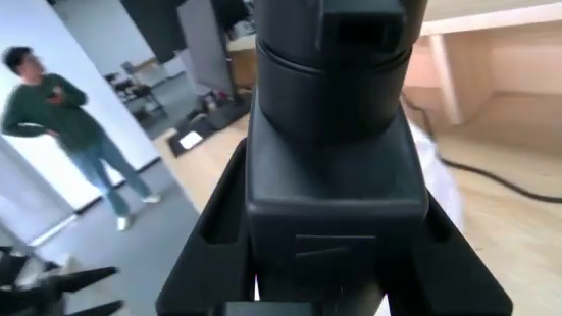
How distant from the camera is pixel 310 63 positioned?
0.206ft

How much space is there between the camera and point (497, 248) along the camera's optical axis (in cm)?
33.1

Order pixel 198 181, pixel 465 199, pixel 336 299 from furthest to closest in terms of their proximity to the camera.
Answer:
pixel 198 181
pixel 465 199
pixel 336 299

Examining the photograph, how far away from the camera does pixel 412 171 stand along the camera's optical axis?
71 mm

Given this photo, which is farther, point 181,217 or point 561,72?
point 181,217

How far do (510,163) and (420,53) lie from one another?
0.283 metres

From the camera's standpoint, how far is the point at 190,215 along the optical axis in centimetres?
248.5

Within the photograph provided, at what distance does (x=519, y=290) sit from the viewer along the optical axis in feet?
0.951

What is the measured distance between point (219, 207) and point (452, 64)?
52.7 centimetres

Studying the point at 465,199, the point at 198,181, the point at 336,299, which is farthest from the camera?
the point at 198,181

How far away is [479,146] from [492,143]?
0.052 ft

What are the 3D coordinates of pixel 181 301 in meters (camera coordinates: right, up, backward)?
(-0.020, -0.028, -0.067)

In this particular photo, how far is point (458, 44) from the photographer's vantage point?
0.502 metres

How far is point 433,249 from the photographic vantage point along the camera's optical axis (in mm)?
78

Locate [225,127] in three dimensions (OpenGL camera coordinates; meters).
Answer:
(-0.169, 0.092, -1.031)

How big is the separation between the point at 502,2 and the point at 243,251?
0.437m

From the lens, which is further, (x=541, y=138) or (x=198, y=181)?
(x=198, y=181)

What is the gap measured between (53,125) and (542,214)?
2.859 m

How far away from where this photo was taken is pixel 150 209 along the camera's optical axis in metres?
2.861

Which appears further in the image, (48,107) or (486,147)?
(48,107)

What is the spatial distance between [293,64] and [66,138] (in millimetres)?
2906

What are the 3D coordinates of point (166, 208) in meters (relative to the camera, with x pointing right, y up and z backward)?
(-0.931, -0.414, -2.748)

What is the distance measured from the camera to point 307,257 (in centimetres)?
7.6
